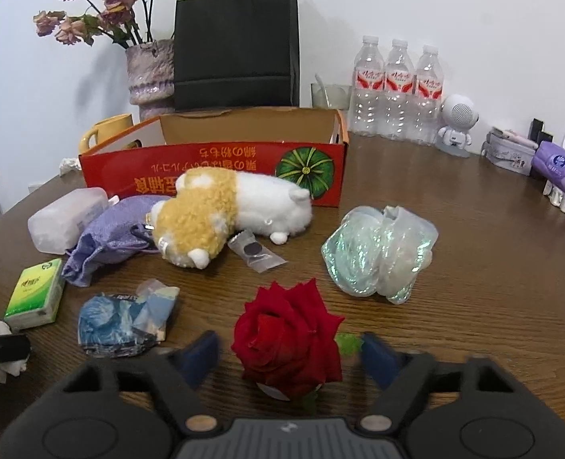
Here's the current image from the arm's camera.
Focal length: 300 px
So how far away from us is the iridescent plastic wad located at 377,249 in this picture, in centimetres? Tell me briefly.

17.1 cm from the camera.

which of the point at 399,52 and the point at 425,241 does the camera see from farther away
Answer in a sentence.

I'd go with the point at 399,52.

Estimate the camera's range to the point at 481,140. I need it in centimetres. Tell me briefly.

56.8 cm or so.

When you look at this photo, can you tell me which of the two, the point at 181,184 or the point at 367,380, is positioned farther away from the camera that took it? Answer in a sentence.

The point at 181,184 is deeper.

